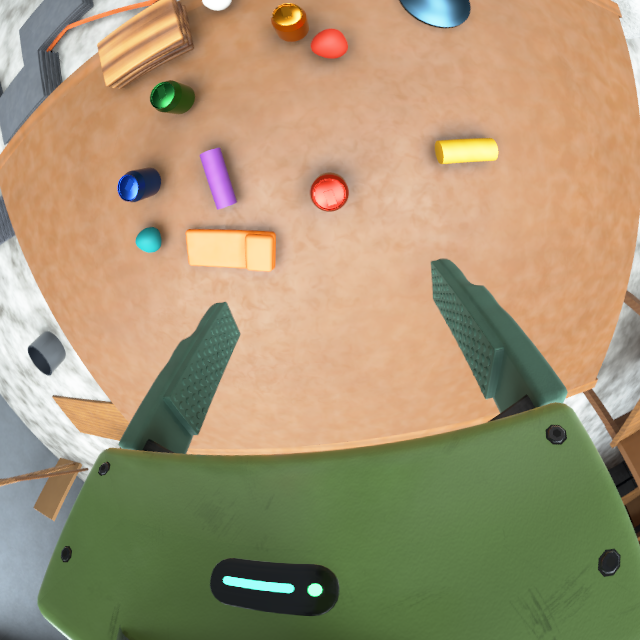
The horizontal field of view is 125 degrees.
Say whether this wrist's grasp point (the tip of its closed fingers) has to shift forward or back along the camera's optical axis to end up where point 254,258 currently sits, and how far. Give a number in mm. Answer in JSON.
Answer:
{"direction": "forward", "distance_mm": 394}

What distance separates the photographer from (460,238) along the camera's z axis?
52.7 cm

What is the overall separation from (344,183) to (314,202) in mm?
56

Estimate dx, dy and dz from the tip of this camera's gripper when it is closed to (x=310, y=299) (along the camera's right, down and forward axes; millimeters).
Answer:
(-24, -33, 473)

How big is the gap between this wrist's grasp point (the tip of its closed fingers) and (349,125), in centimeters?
43.6

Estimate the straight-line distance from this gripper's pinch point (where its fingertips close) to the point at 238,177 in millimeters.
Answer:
452

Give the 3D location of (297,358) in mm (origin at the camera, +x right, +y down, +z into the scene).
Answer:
(-55, 94, 707)

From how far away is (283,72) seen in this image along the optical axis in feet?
1.239

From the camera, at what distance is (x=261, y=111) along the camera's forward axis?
0.418m

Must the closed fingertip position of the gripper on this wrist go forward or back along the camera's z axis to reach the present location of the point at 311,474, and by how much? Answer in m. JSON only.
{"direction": "back", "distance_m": 0.102}

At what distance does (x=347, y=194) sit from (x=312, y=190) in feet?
0.181

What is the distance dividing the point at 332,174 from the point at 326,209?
0.191 feet

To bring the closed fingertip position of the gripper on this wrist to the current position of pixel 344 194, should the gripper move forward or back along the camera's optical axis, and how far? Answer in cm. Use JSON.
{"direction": "forward", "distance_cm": 27.7}

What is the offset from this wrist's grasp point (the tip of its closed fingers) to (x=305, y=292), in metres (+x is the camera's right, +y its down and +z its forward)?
(-0.035, -0.047, 0.464)

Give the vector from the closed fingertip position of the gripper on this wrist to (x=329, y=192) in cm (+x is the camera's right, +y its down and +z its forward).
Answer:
(1.0, -18.6, 27.5)

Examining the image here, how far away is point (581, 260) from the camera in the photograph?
0.516 meters

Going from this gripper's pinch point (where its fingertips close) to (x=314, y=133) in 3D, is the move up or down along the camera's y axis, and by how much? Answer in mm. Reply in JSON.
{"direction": "up", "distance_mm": 315}

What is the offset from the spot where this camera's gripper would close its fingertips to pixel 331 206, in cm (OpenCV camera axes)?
(1.4, -16.7, 28.8)

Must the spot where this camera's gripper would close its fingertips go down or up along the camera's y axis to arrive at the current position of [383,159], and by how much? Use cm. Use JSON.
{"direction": "up", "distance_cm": 27.5}

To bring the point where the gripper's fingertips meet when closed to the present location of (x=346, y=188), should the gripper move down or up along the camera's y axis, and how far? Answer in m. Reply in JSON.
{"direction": "up", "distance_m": 0.195}
